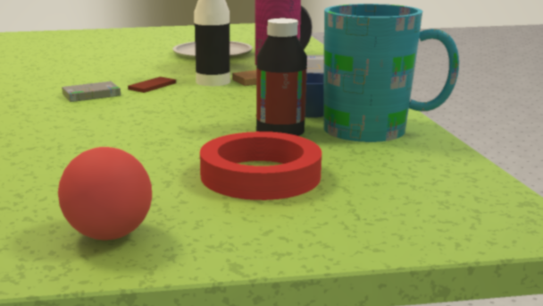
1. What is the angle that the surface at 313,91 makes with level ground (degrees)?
88 degrees.
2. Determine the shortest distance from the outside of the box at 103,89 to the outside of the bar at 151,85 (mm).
17 millimeters.
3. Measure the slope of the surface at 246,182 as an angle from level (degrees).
90 degrees.
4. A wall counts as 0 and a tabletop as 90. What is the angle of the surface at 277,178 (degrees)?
0 degrees.
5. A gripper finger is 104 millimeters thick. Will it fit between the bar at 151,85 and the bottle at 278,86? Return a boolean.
True
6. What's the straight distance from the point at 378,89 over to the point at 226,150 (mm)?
167 millimeters.
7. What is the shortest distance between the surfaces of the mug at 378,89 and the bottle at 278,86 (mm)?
18 millimeters.
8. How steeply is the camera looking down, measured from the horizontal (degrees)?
20 degrees.
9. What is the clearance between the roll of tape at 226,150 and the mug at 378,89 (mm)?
80 millimeters.
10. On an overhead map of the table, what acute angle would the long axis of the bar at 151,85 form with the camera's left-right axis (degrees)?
56 degrees.
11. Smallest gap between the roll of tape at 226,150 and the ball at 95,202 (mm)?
77 millimeters.
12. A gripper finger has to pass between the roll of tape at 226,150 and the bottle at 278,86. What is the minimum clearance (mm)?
53 millimeters.
